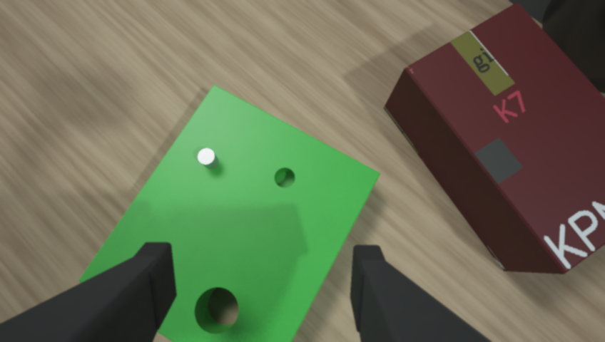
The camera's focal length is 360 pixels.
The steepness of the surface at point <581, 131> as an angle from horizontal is 0°.
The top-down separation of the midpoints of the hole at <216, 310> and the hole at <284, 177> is 6 cm.
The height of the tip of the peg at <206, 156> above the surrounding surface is 1 cm.
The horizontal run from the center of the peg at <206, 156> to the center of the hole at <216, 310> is 6 cm.
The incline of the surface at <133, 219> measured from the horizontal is 0°.
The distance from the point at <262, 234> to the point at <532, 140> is 12 cm.
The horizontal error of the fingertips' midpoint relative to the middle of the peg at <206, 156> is 6 cm.
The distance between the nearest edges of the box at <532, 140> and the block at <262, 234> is 3 cm.
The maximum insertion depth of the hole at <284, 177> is 1 cm.
